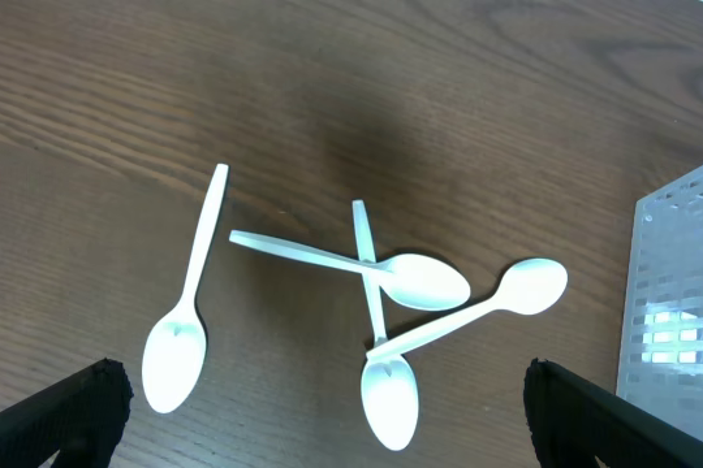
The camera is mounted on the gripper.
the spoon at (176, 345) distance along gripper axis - 137 millimeters
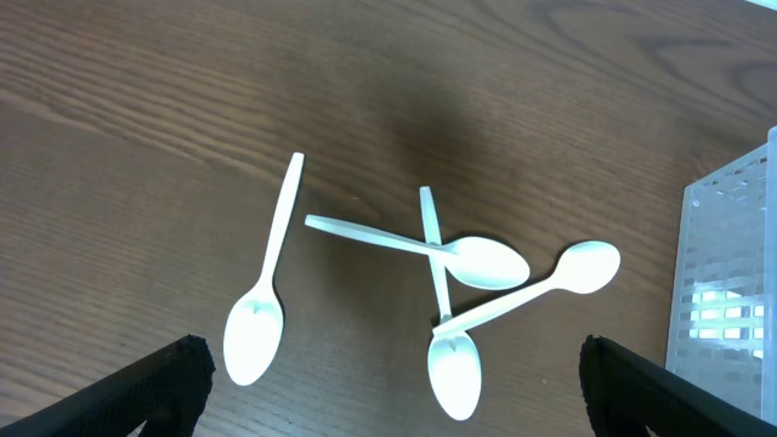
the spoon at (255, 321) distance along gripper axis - 137 millimeters
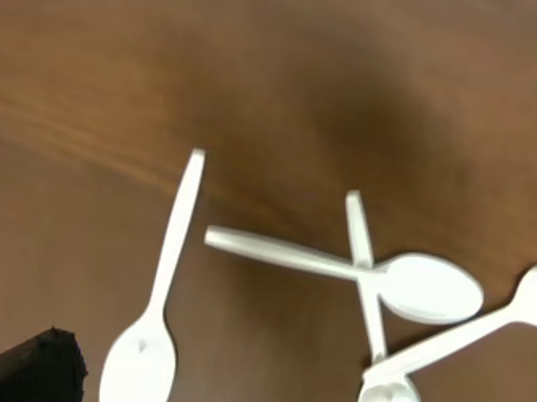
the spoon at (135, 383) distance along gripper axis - 129 millimeters
